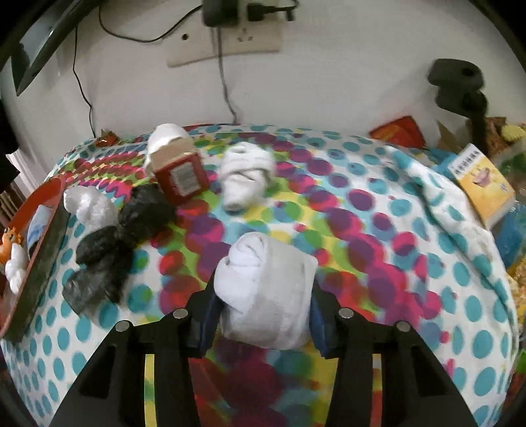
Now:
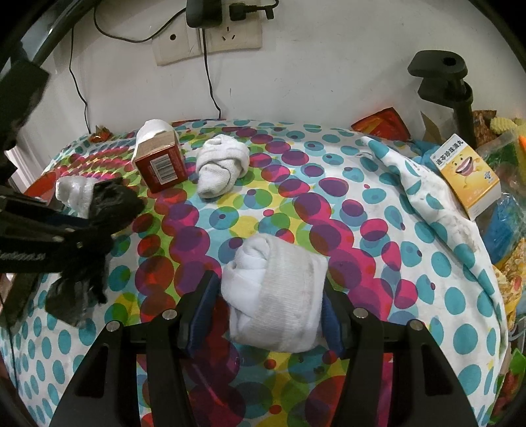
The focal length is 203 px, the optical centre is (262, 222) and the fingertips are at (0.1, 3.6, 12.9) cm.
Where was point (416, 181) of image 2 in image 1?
[439, 192]
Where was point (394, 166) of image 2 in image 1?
[418, 177]
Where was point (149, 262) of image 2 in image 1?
[173, 280]
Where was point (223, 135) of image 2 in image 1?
[245, 143]
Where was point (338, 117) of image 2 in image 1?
[356, 123]
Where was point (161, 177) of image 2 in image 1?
[182, 187]
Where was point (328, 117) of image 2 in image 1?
[346, 123]
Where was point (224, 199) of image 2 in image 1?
[250, 212]
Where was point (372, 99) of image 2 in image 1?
[391, 107]
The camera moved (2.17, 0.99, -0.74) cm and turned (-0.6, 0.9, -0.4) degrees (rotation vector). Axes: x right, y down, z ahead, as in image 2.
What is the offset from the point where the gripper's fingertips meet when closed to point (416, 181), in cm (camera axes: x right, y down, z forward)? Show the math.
Same point in image 1: (439, 192)
Lens distortion: too large to triangulate
Depth by eye ≈ 14.1 cm
Right of the camera ≈ 13.9 cm
Down from the camera ≈ -3.8 cm
Offset = (right, down, depth) − fingertips = (13.9, -3.8, 14.1) − (0.1, 3.6, 12.9) = (13.8, -7.4, 1.2) cm
Between the fingers? no
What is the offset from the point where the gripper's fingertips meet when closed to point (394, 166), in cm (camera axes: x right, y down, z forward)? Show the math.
Same point in image 1: (418, 177)
Lens distortion: too large to triangulate
Depth by eye ≈ 15.4 cm
Right of the camera ≈ 12.3 cm
Down from the camera ≈ -5.3 cm
Offset = (right, down, depth) − fingertips = (12.3, -5.3, 15.4) − (0.1, 3.6, 12.9) = (12.2, -8.9, 2.5) cm
Between the fingers? no
